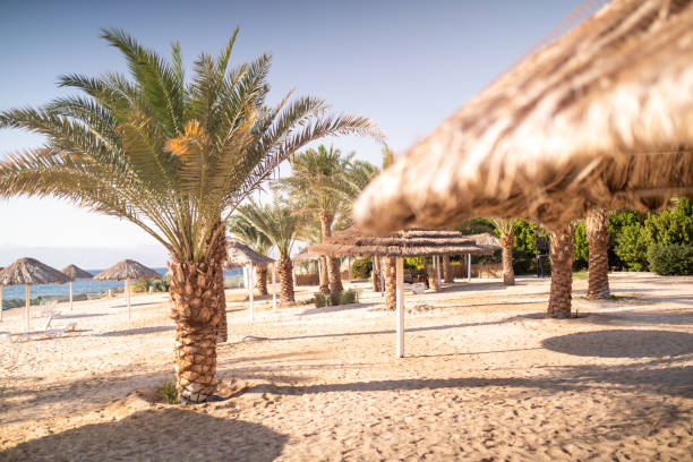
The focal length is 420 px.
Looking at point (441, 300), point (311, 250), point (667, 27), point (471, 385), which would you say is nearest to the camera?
point (667, 27)

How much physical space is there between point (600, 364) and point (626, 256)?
907 inches

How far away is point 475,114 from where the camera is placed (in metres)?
1.79

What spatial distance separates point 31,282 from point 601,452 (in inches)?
754

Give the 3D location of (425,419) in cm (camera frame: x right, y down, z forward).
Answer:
(91, 217, 486)

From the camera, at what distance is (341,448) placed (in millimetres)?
4223

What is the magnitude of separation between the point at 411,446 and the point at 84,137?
19.2ft

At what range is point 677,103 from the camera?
1287 millimetres

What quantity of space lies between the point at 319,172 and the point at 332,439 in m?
15.4

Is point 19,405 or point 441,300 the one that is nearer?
point 19,405

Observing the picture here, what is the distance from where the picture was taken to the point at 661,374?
19.6ft

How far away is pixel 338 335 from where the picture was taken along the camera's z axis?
10727 millimetres

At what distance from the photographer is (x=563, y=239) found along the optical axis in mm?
10859

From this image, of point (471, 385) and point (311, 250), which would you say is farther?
point (311, 250)

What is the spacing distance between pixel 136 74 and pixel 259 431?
5.48m

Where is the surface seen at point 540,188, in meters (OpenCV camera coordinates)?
(0.86, -0.19, 1.87)

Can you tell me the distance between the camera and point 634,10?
1.56m

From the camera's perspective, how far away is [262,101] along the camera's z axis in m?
7.38

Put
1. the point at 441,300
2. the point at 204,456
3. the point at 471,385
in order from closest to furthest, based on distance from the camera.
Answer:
the point at 204,456 → the point at 471,385 → the point at 441,300

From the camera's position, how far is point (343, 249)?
8.54 m

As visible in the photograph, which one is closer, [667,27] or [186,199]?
[667,27]

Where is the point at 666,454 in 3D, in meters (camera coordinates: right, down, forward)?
(2.77, 1.93, 3.65)

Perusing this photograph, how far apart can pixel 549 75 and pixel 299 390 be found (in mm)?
5676
